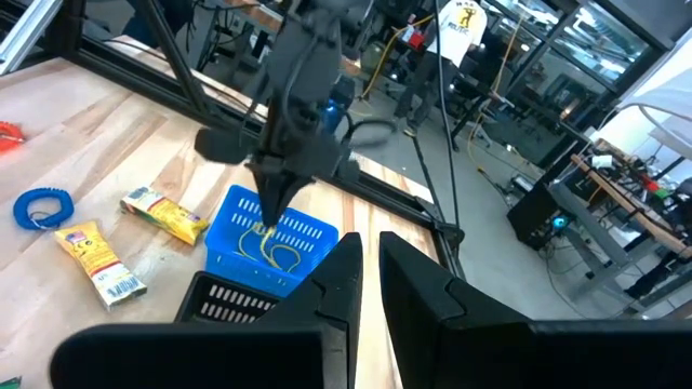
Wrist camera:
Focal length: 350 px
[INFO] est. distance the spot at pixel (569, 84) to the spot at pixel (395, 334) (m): 4.8
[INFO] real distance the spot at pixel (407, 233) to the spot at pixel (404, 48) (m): 3.6
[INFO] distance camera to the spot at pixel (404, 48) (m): 3.8
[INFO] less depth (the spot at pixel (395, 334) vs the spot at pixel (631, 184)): spot at pixel (395, 334)
